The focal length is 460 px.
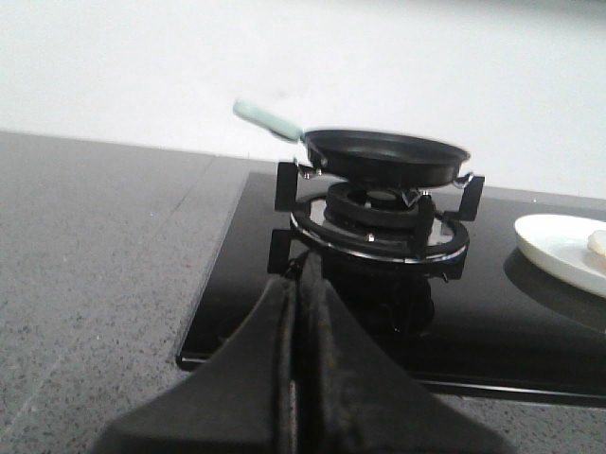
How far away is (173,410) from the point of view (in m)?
0.061

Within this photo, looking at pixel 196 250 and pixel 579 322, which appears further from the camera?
pixel 196 250

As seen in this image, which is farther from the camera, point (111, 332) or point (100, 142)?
point (100, 142)

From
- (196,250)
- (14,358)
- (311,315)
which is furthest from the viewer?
(196,250)

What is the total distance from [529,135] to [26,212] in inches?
27.33

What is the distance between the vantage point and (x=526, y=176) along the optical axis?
2.500ft

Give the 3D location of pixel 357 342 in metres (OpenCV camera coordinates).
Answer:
(0.010, 0.026, 0.088)

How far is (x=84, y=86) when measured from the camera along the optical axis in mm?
699

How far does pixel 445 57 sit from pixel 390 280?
0.455 metres

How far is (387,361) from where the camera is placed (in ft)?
0.268

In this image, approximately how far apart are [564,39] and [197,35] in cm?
53.7

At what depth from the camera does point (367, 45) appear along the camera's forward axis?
68.7cm

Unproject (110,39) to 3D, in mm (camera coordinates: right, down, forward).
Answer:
(-279, -241, 676)

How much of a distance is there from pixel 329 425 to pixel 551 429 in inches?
8.83

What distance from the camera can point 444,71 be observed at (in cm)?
70.2

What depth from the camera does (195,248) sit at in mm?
395

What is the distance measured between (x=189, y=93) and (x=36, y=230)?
14.53 inches

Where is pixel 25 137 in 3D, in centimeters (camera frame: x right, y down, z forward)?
(-41.5, -10.2, 69.6)

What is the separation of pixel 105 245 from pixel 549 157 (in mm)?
677

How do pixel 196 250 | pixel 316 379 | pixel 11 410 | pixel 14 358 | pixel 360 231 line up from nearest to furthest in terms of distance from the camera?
1. pixel 316 379
2. pixel 11 410
3. pixel 14 358
4. pixel 196 250
5. pixel 360 231

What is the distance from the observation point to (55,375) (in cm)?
23.4

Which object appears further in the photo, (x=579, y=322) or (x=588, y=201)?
(x=588, y=201)

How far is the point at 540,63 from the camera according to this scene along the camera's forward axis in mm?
699
